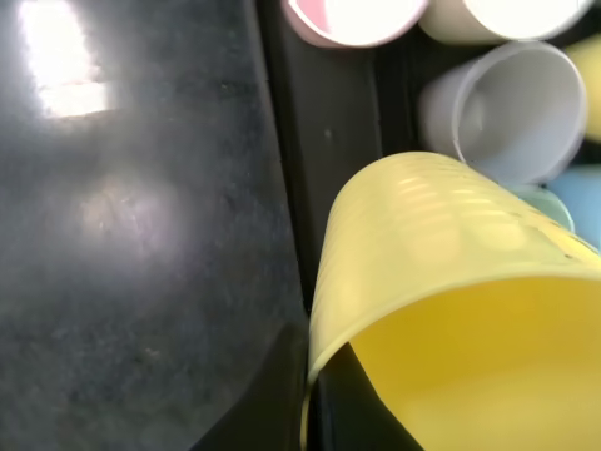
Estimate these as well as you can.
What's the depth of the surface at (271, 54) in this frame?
roughly 26.6 cm

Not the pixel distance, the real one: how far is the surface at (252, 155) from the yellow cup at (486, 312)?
roughly 20.4 cm

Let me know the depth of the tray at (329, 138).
roughly 28.7 cm

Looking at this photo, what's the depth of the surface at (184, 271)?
roughly 30.2 cm

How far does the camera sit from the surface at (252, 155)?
roughly 28.4 cm

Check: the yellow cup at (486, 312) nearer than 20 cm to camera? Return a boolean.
true

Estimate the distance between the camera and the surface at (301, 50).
roughly 26.7 cm

